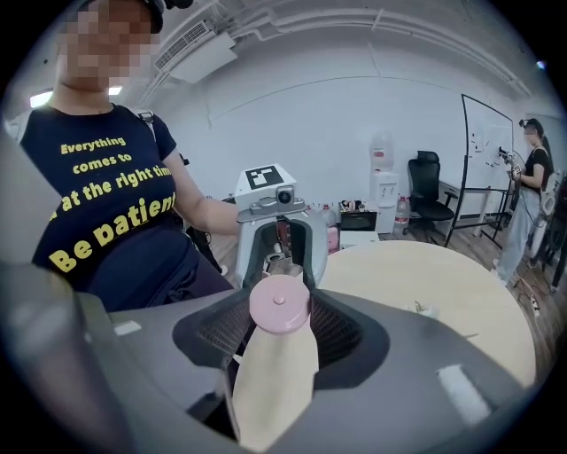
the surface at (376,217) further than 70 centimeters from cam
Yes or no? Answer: yes
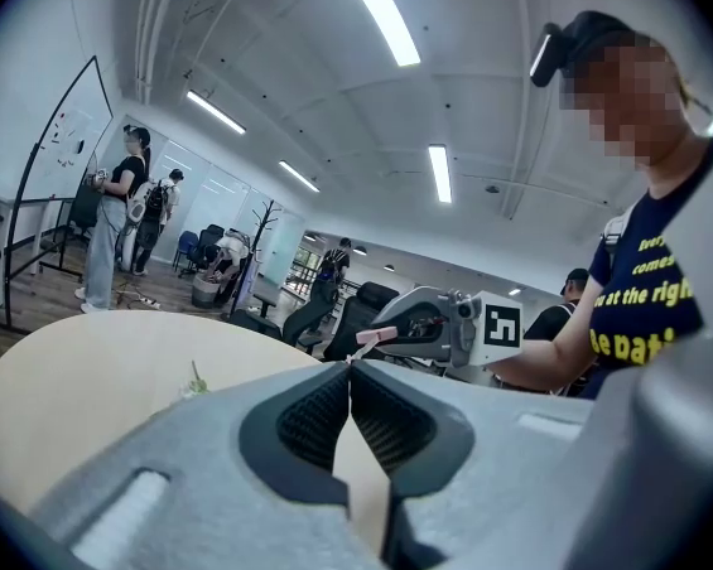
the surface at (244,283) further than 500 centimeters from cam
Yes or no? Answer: no
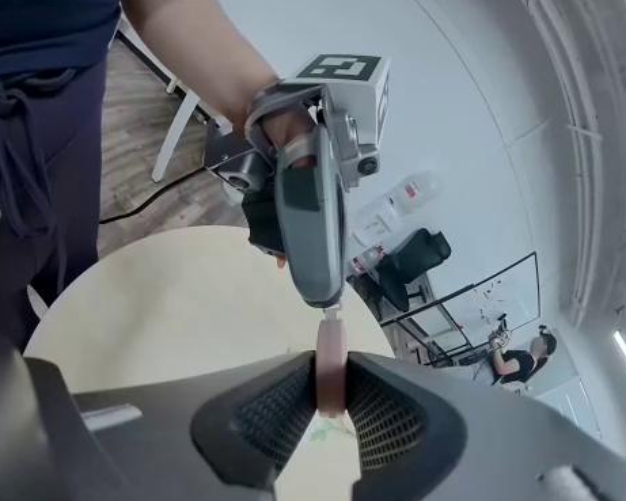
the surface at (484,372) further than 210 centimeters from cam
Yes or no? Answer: no
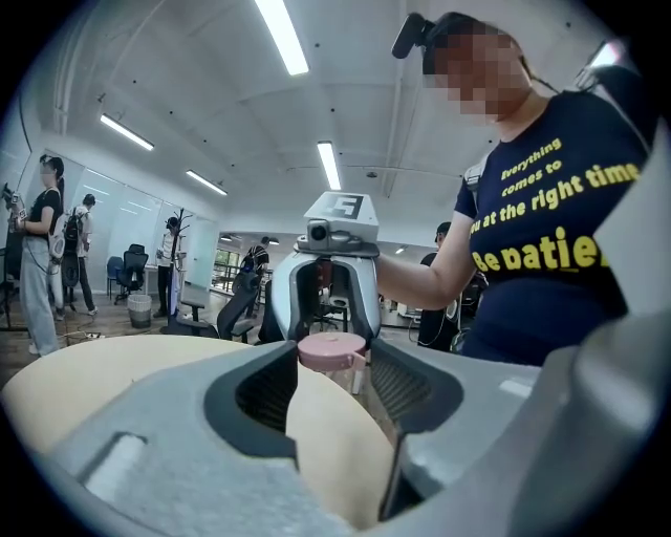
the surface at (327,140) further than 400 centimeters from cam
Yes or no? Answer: no
